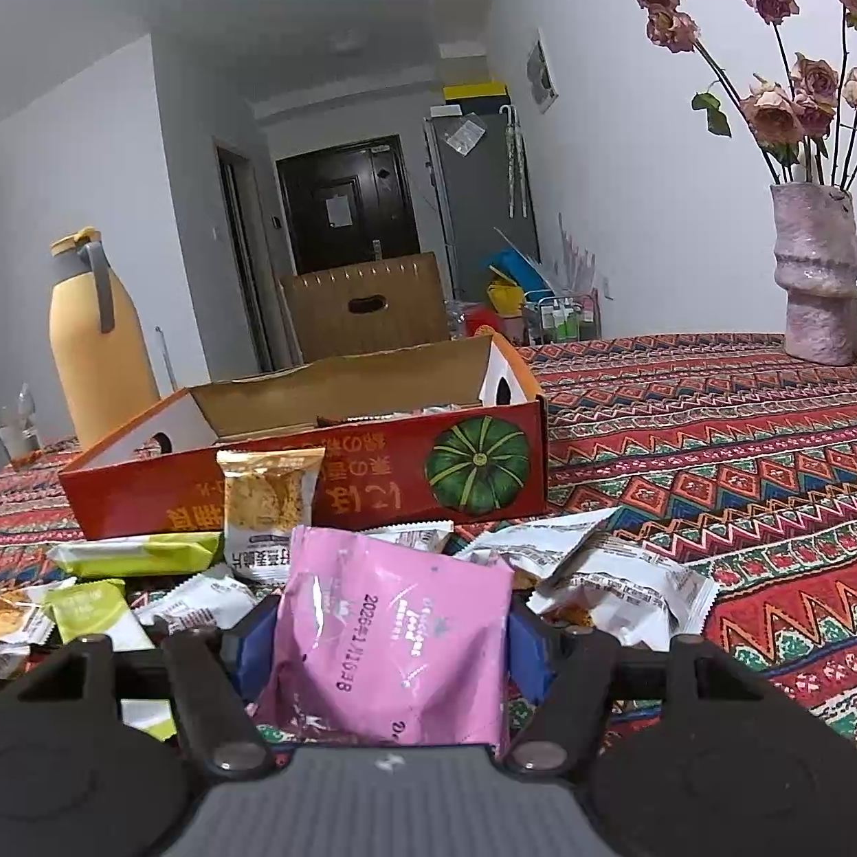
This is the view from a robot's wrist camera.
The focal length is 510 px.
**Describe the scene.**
A black gripper holds a pink packet above a table covered with a colourful patterned cloth. Other wrapped snacks lie around it, in front of an open red cardboard box, with a yellow jug and a vase of flowers further back. Behind the table are a chair, a dark door and a grey cabinet or fridge.

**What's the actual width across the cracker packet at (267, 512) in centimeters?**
Approximately 4.8 cm

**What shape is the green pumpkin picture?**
Round and ribbed

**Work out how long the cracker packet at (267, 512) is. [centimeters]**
Approximately 6.9 cm

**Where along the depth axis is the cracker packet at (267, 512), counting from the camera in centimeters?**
Approximately 26.8 cm

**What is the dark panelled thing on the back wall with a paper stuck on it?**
Door

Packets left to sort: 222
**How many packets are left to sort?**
222 packets

